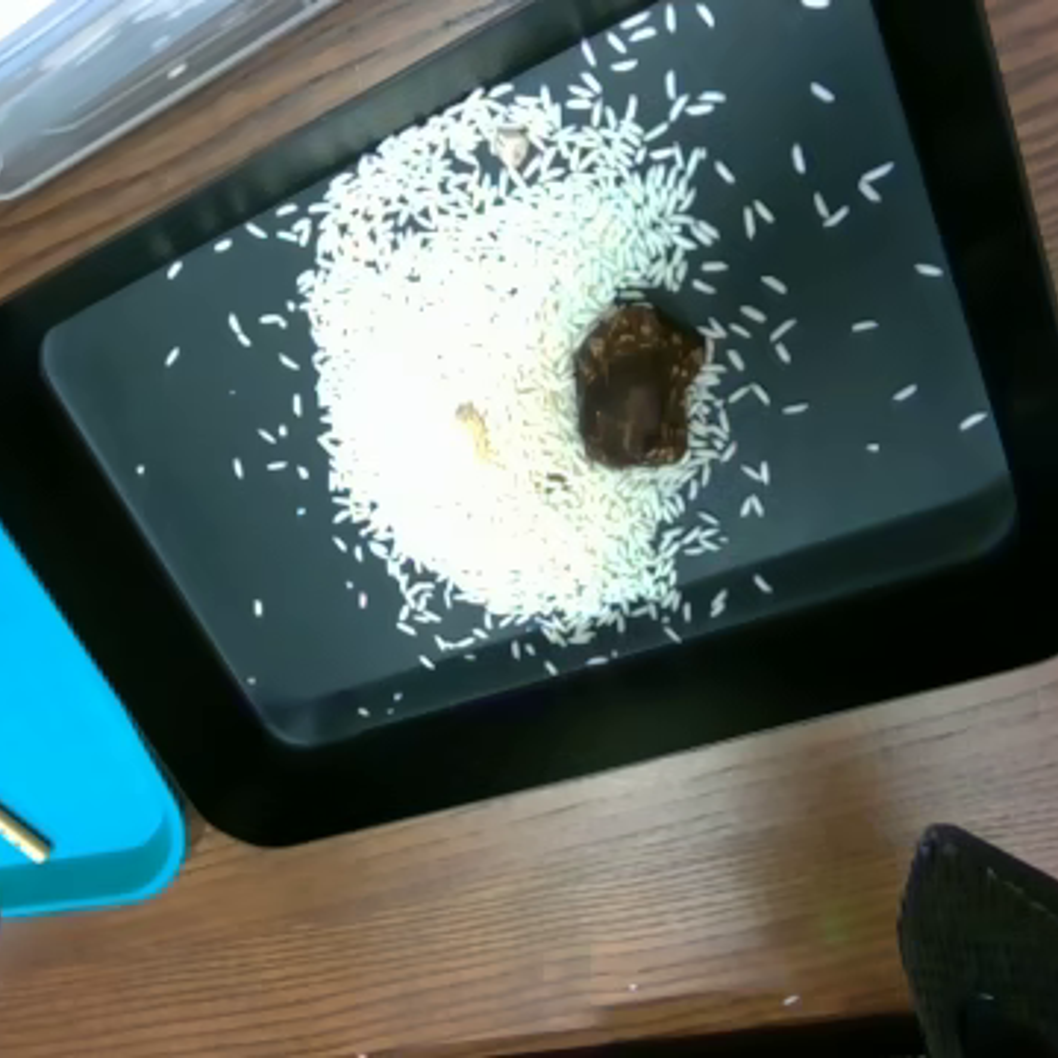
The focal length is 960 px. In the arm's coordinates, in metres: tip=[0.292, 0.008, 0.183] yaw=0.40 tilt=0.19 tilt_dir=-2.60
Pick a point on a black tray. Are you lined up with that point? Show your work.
Black tray: pixel (936, 556)
Where the gripper would land: (571, 362)
Gap right in the image ≈ 0.105 m
Gap up in the image ≈ -0.051 m
Image right, in the arm's axes = (cos(yaw), sin(yaw)) = (cos(0.40), sin(0.40)) = (0.921, 0.389)
Image up, in the arm's axes = (-sin(yaw), cos(yaw)) = (-0.389, 0.921)
Move = gap right * image right + gap up * image up = 0.105 * (0.921, 0.389) + (-0.051) * (-0.389, 0.921) = (0.117, -0.006) m
New position = tip + move = (0.292, 0.008) + (0.117, -0.006) = (0.409, 0.002) m
Distance to move = sqrt(0.117^2 + (-0.006)^2) = 0.117 m
Lined up (within 0.02 m)? 0.117 >= 0.02, so no
